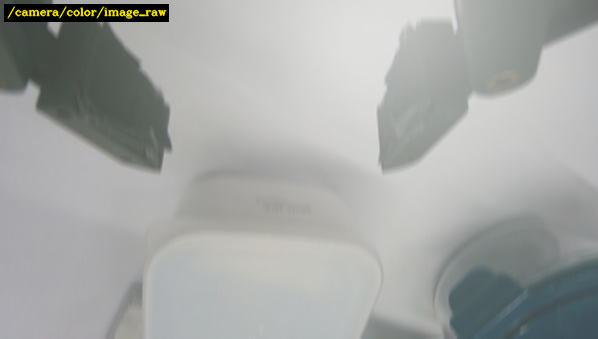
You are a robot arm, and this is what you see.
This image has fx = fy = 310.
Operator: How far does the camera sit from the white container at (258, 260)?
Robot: 5.4 in.
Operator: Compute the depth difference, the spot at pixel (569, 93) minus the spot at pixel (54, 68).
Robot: 5.0 in.
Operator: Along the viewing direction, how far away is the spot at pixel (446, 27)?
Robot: 2.7 in.
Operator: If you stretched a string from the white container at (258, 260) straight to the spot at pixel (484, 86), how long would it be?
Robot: 4.3 in.
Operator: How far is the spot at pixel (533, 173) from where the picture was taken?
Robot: 8.5 in.
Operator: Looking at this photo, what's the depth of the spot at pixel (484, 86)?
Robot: 2.6 in.
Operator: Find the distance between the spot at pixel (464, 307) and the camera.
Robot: 8.1 in.
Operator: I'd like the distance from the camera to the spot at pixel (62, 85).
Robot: 2.5 in.
